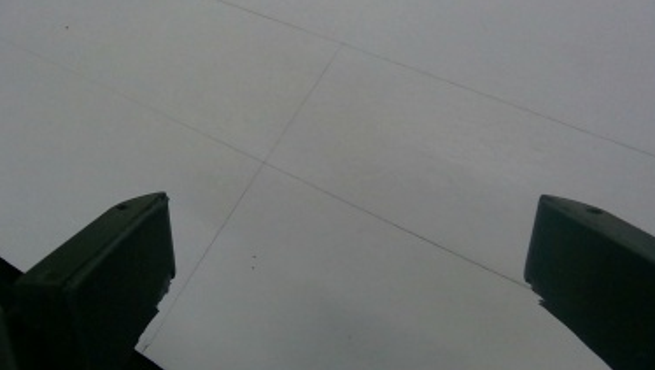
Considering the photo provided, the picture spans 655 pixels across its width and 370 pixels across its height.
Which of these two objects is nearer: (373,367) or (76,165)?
(373,367)

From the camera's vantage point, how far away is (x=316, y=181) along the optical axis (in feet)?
0.66

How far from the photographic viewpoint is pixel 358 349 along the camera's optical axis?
0.545ft

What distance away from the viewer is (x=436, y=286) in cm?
17.6

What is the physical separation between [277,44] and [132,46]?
0.10m

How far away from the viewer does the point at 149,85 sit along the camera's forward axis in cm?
23.1

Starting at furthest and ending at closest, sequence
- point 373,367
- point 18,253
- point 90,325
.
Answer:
point 18,253 > point 373,367 > point 90,325

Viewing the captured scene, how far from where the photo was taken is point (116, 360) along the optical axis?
6.6 centimetres

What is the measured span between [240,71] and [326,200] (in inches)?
3.96

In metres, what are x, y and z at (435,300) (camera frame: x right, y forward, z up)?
(0.049, 0.173, -0.052)

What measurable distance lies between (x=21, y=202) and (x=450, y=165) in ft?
0.77

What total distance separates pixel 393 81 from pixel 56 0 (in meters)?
0.25

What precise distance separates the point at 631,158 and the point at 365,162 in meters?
0.14

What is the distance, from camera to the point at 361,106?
0.22 metres

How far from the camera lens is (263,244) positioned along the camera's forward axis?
0.19 meters

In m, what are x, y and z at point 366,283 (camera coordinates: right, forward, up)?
(0.018, 0.178, -0.046)

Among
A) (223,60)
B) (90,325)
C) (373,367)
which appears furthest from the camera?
(223,60)

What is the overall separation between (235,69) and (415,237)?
0.15 m

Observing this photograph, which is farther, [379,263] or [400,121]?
[400,121]

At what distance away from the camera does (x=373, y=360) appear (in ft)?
0.54

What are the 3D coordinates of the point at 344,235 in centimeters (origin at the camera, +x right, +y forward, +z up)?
(0.8, 18.8, -2.5)

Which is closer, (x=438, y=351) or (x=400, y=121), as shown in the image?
(x=438, y=351)

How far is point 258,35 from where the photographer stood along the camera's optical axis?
24.2cm
